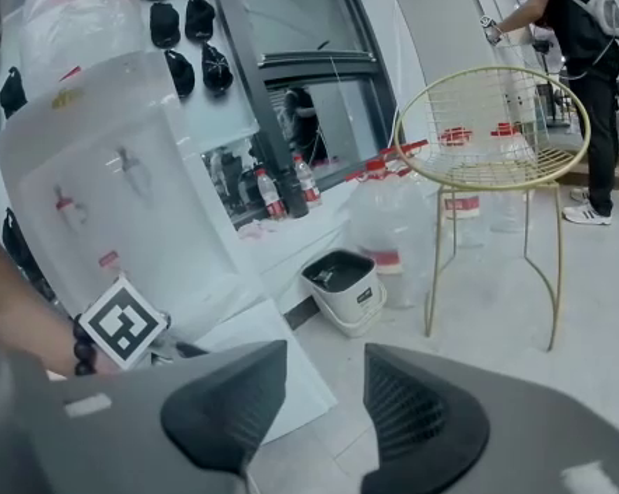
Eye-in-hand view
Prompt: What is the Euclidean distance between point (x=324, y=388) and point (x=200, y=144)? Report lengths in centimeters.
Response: About 103.7 cm apart.

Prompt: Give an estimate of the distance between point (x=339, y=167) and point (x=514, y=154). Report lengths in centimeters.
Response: My estimate is 96.0 cm.

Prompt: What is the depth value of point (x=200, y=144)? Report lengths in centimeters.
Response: Around 84.5 cm.

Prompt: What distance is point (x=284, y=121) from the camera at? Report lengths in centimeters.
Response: I'd say 102.4 cm.

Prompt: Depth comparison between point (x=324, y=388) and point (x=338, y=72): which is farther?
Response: Point (x=338, y=72), by depth.

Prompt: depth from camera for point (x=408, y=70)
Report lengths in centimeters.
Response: I'd say 95.0 cm.

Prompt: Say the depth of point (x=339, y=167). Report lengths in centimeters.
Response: Roughly 129.9 cm from the viewpoint.

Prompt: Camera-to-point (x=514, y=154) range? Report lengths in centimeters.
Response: Roughly 62.2 cm.

